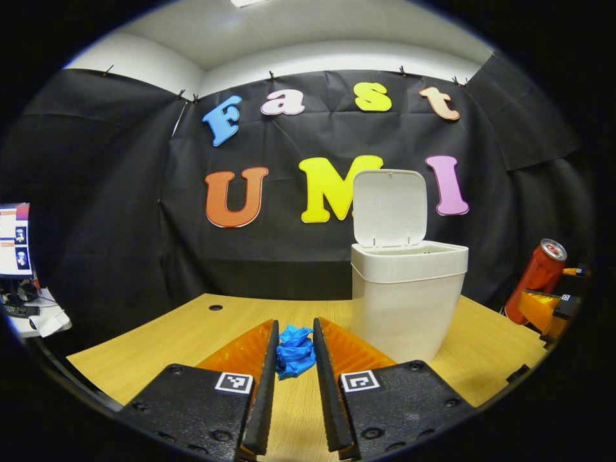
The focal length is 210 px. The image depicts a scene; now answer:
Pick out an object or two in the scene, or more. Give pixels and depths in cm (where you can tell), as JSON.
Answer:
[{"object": "pop can", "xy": [538, 273]}, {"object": "crumpled blue paper", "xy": [294, 350], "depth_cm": 11.5}, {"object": "table", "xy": [159, 340], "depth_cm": 33.4}]

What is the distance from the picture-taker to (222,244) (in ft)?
2.557

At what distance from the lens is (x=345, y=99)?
30.63 inches

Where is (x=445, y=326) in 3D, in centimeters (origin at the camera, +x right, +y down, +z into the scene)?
(24.7, 18.7, 26.5)

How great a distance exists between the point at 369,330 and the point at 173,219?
0.864 metres

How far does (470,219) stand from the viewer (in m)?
0.694

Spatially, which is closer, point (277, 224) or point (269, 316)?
point (269, 316)

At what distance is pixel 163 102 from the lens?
2.177 feet

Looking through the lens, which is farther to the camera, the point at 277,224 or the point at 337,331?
the point at 277,224

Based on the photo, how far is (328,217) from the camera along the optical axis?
0.768 metres

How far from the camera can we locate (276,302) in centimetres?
69.7

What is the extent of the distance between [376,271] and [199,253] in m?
0.745

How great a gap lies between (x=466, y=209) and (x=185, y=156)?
1288mm

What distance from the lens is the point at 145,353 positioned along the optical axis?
0.262 metres

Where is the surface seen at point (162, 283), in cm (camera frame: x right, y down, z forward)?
(-65.9, 26.8, 73.7)

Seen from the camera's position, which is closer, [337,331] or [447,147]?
[337,331]

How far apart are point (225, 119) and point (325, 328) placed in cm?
106.9

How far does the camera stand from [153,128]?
65.5cm
